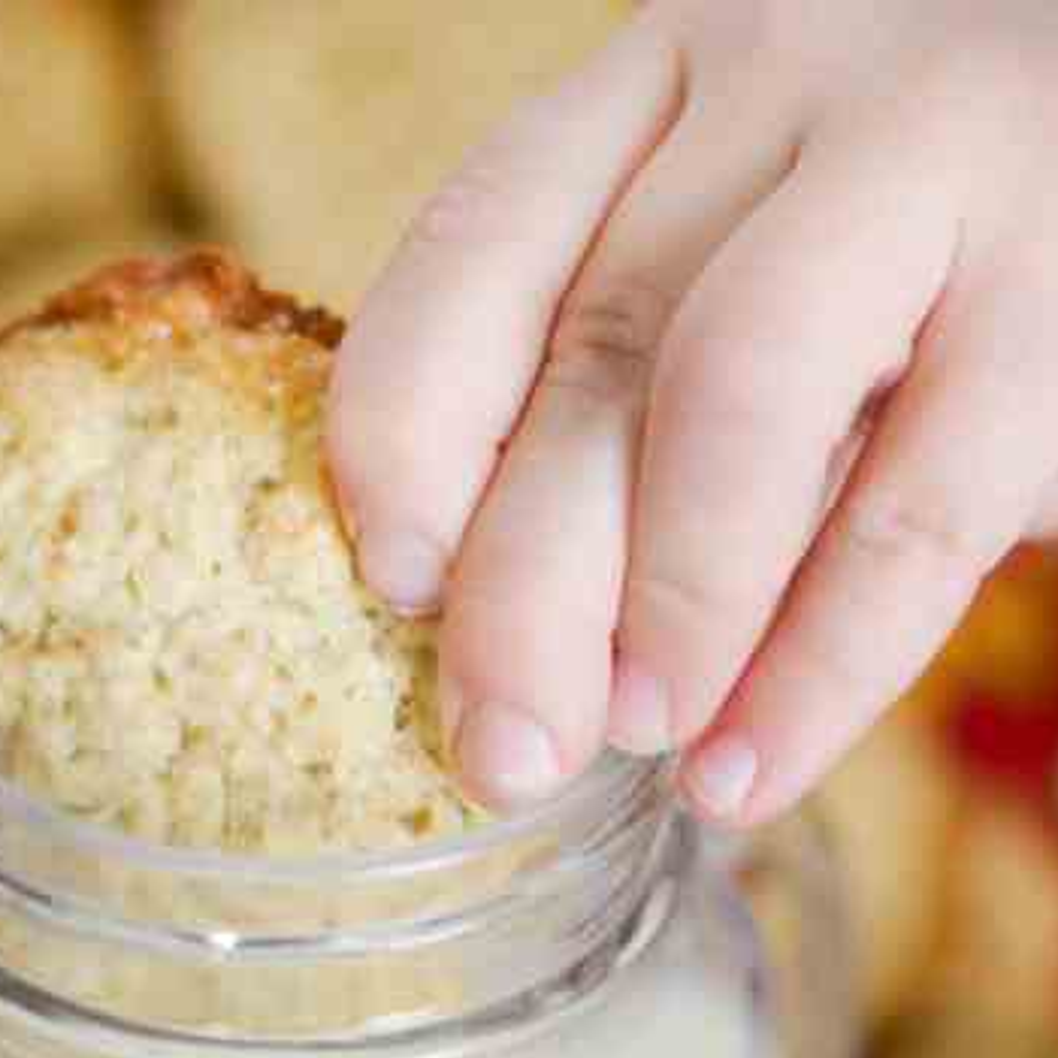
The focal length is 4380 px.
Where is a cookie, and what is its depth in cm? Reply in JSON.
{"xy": [176, 575], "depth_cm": 35.8}
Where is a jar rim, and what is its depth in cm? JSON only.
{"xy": [219, 866], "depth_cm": 35.8}
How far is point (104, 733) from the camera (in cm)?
36.3
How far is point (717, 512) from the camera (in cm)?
34.4
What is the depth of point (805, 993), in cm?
47.5
